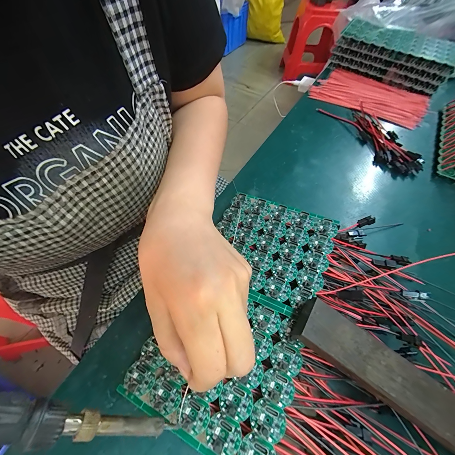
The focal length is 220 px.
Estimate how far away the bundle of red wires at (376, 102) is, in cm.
40.1
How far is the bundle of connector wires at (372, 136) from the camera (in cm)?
33.7
